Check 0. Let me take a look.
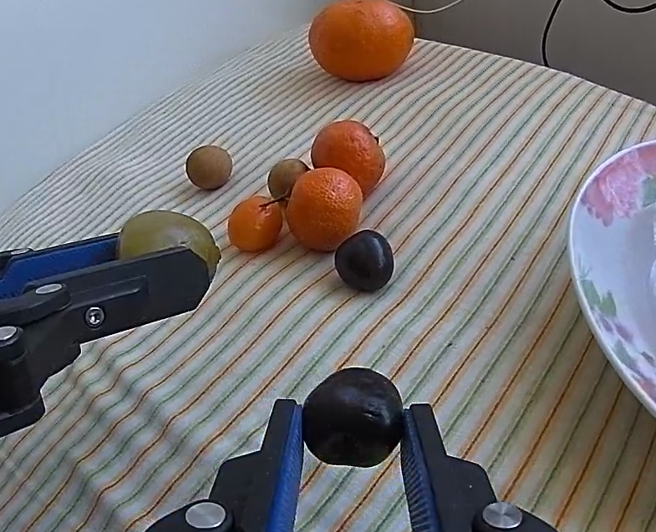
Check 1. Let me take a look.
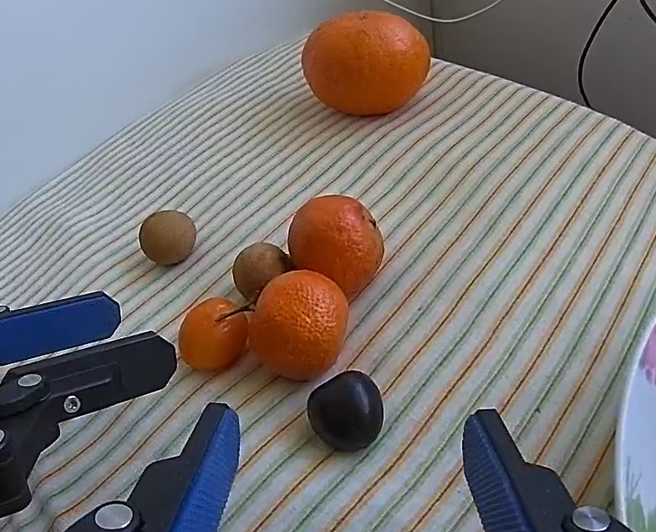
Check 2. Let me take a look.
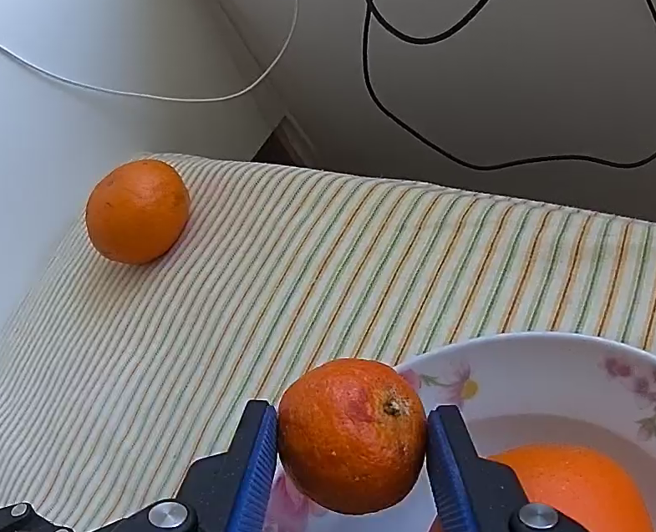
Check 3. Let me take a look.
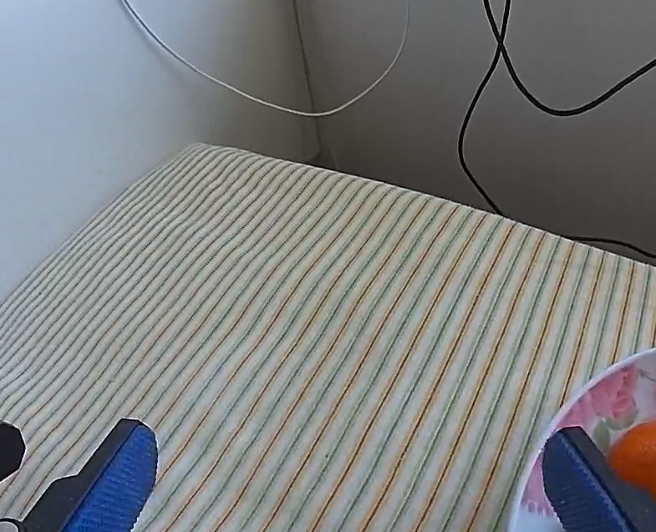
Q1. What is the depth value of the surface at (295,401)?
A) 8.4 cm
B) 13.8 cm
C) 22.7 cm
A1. C)

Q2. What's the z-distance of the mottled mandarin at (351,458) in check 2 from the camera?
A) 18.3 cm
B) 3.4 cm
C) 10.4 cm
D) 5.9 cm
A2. C)

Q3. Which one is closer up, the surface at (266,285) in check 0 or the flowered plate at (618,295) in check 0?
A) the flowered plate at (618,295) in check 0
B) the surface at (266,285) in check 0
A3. A)

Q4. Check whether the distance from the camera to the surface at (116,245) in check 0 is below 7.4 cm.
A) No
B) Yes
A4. A)

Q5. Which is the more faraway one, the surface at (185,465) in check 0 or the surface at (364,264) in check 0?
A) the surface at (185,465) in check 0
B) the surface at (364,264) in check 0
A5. B)

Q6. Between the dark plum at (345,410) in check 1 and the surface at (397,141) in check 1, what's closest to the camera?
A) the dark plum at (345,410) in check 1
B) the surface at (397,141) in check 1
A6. A)

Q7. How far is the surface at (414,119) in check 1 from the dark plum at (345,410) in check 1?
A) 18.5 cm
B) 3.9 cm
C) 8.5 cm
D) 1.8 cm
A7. A)

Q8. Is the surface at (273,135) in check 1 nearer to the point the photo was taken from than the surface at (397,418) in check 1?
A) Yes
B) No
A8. B)

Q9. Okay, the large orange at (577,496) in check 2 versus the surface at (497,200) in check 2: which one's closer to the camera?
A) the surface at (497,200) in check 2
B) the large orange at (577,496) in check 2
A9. B)

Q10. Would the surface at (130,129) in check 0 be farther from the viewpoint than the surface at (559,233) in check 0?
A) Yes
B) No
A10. A)

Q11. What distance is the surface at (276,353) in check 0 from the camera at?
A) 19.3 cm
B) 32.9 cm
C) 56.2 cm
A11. A)

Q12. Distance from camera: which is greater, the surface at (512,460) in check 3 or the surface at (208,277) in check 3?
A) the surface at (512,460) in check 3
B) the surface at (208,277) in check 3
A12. B)

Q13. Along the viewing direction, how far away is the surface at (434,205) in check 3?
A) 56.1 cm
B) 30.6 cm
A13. B)

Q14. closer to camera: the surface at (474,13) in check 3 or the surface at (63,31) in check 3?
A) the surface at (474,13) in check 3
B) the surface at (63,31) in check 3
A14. B)

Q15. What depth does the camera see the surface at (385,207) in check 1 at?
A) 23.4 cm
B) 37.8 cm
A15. A)

